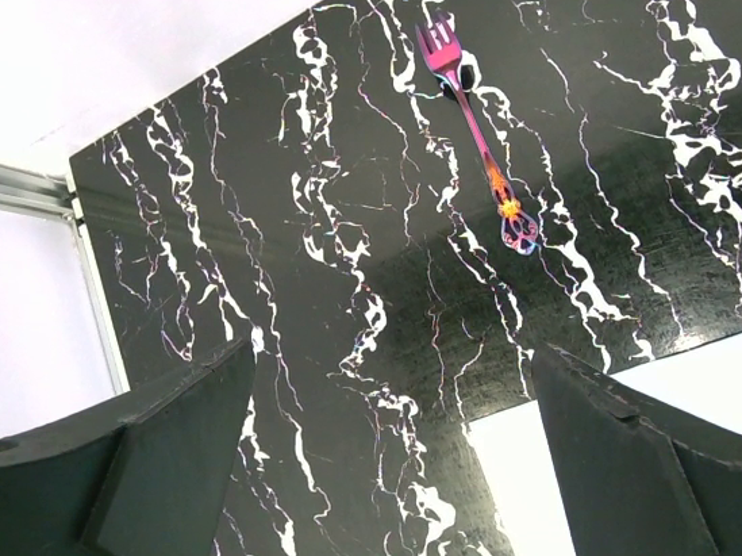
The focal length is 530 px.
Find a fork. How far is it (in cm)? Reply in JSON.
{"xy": [438, 39], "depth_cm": 39.6}
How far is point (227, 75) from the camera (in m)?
0.462
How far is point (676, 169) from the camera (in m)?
0.346
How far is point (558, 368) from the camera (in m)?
0.130
